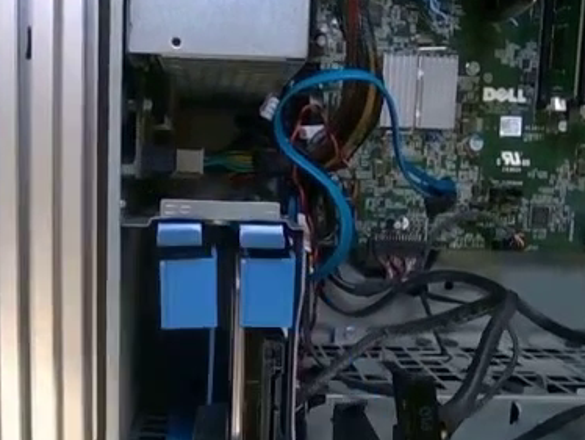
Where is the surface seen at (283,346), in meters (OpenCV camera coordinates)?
(-0.004, 0.049, 0.239)

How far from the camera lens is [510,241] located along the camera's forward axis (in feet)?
1.25

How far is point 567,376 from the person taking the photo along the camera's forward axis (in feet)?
1.14

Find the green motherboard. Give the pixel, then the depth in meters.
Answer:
(512, 90), 0.380 meters

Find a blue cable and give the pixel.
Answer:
[338, 205]

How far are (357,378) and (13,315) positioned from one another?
8.30 inches

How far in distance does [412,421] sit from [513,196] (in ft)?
0.78

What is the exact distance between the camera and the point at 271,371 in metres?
0.24

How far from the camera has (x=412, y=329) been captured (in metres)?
0.38

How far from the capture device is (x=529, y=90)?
1.253ft

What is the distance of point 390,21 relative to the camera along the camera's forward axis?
1.195 feet

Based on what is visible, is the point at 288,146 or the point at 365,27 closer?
the point at 288,146

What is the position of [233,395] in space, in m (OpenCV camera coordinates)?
(-0.023, 0.069, 0.240)

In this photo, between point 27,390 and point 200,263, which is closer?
point 200,263

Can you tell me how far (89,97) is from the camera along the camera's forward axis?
0.37 metres

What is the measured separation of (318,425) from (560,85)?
23.0 cm

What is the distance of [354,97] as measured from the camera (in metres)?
0.30

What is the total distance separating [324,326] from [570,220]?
0.535 feet

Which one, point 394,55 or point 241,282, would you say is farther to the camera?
point 394,55

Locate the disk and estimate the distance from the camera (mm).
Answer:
(261, 395), 240 mm
